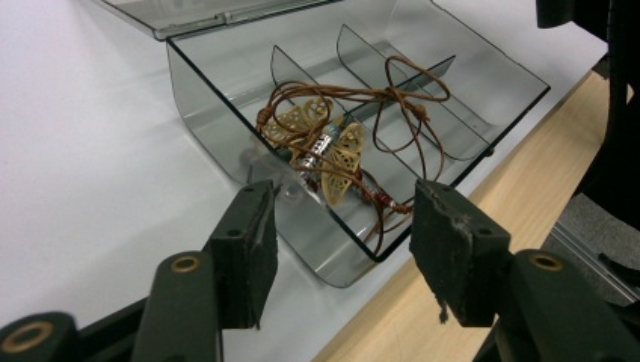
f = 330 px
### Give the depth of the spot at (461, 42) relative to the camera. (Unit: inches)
8.8

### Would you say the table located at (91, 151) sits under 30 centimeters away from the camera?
yes

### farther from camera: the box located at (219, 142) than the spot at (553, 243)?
no

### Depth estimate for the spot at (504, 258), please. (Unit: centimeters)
6.9

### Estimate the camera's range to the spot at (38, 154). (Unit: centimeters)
14.0

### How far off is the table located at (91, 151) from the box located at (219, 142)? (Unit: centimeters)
5.9

